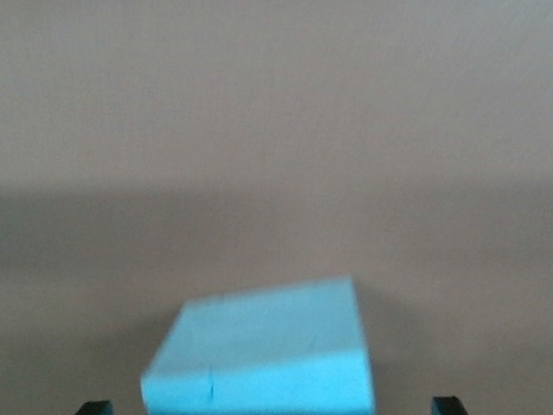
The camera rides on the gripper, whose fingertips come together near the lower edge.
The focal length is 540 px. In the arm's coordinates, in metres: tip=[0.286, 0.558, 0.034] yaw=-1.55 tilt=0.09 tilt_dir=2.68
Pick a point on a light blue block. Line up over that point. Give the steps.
Light blue block: at (256, 387)
Going straight down, the gripper lands at: (275, 405)
Offset right in the image: about -0.002 m
Offset up in the image: about 0.020 m
Image right, in the arm's axes = (cos(yaw), sin(yaw)) = (cos(-1.55), sin(-1.55)) = (0.021, -1.000)
Image up, in the arm's axes = (-sin(yaw), cos(yaw)) = (1.000, 0.021)
Move = offset right * image right + offset up * image up = -0.002 * (0.021, -1.000) + 0.020 * (1.000, 0.021) = (0.020, 0.002) m
Target = tip + move = (0.286, 0.558) + (0.020, 0.002) = (0.306, 0.560) m
Distance to move = sqrt(0.020^2 + 0.002^2) = 0.02010 m
Lined up to begin with (within 0.02 m)? 0.02010 >= 0.02, so no
